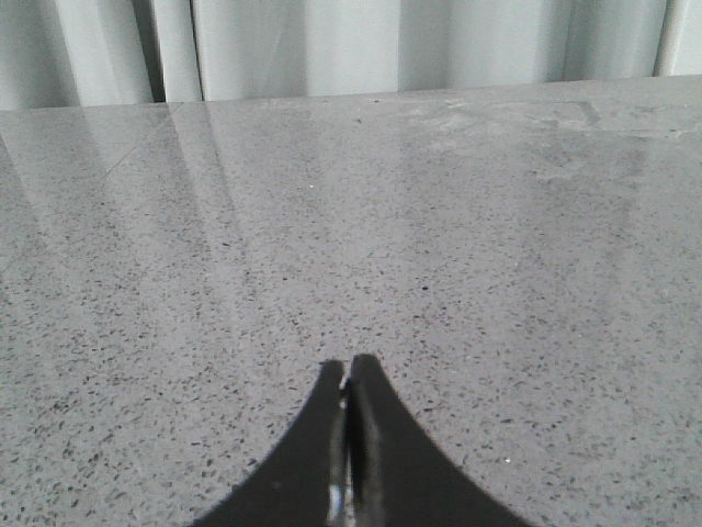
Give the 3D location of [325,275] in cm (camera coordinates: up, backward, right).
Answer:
(-1.3, -29.0, -1.2)

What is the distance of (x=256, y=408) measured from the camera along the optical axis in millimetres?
209

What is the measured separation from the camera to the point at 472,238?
316mm

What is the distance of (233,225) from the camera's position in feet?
1.15

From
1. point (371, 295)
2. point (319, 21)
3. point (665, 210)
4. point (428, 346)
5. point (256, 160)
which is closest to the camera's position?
point (428, 346)

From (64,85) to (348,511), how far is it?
72.3 centimetres

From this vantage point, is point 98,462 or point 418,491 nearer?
point 418,491

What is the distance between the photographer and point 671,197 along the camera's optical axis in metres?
0.35

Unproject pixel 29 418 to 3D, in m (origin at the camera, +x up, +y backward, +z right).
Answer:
(-0.065, -0.211, -0.123)

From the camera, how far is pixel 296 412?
0.21m

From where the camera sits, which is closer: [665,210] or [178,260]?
[178,260]

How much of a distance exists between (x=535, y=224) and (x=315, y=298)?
0.15 meters

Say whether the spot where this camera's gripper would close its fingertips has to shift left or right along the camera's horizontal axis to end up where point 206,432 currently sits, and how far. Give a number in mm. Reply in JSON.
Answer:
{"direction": "left", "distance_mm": 55}

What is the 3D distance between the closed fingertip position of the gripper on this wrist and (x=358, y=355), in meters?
0.12

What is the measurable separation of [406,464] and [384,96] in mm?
584

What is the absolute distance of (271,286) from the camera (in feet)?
0.93

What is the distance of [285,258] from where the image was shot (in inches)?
12.11

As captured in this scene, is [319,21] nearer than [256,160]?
No

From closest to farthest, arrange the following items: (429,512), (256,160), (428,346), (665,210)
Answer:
1. (429,512)
2. (428,346)
3. (665,210)
4. (256,160)

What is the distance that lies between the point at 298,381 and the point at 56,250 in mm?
198

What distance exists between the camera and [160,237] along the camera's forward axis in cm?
33.9

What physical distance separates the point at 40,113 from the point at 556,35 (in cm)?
59.6

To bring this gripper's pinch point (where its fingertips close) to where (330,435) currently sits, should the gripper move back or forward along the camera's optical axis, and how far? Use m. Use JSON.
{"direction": "back", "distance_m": 0.035}

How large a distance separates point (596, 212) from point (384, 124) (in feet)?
0.79

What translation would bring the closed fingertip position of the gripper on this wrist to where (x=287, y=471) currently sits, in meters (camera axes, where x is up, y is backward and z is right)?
(0.003, 0.044, -0.011)

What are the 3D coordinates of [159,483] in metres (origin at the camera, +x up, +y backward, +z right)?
(-0.078, -0.183, -0.063)

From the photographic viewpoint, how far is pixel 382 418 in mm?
86
